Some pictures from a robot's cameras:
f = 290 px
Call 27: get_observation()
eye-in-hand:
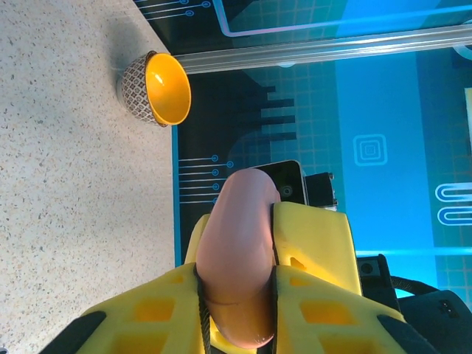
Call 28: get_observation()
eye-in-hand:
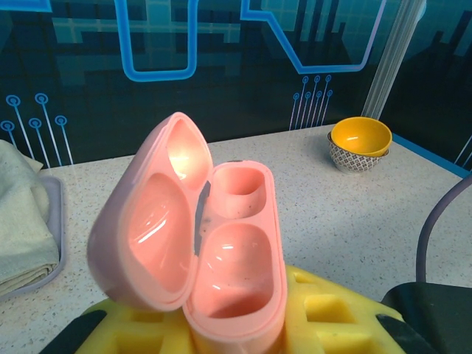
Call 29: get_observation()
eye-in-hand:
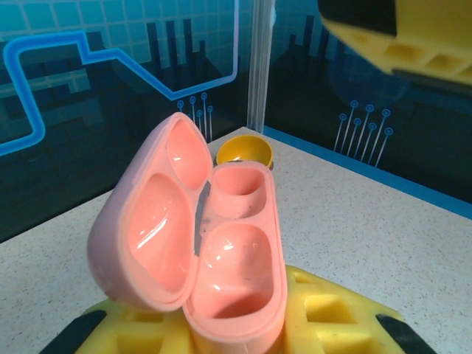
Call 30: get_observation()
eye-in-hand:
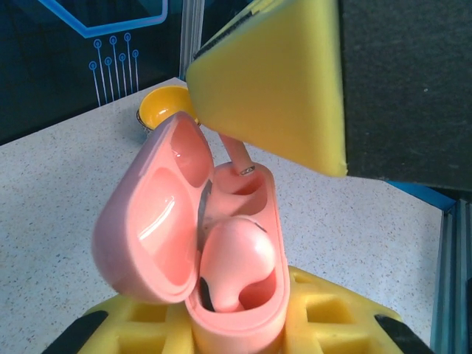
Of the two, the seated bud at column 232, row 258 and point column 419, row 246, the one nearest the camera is the seated bud at column 232, row 258.
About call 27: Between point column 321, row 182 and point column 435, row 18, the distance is 0.688 m.
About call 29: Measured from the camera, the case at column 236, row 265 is 0.066 m away.
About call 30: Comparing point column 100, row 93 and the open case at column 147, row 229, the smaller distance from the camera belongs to the open case at column 147, row 229.
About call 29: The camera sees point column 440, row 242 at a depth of 0.495 m.
